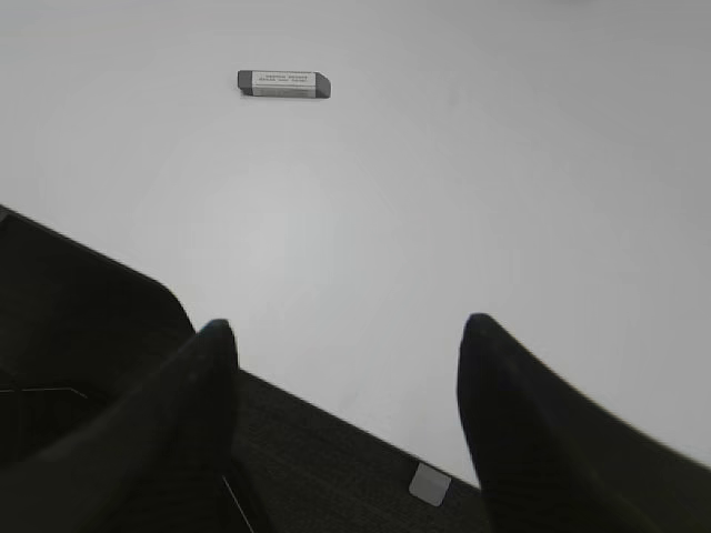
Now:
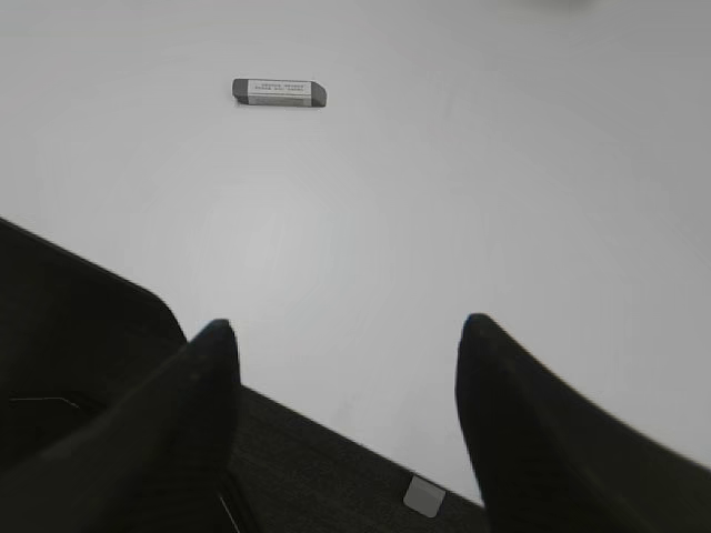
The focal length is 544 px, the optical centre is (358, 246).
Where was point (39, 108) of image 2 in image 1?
[45, 101]
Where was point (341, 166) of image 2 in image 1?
[346, 157]
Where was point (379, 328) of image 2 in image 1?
[384, 318]
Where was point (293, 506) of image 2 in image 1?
[300, 495]
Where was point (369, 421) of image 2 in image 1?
[374, 410]
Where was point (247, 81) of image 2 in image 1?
[251, 73]
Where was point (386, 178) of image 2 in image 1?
[390, 169]
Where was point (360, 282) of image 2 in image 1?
[365, 273]
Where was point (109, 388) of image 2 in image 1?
[117, 378]
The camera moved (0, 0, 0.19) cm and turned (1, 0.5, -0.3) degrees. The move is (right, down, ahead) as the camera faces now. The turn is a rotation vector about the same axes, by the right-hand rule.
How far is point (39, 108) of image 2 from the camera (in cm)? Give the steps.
Same point in image 1: (45, 101)
Lens distortion: small
With the camera's turn undone = (45, 101) rotated by (-1, -0.5, 0.3) degrees = (41, 109)
Parallax in x = 41 - 39 = 2 px, too small to triangulate
Estimated depth ≈ 36.9 cm
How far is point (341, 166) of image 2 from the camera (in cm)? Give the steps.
Same point in image 1: (346, 157)
Lens distortion: small
With the camera's turn undone = (346, 157) rotated by (-1, -0.5, 0.3) degrees = (342, 167)
Parallax in x = 342 - 341 = 1 px, too small to triangulate
Estimated depth ≈ 36.9 cm
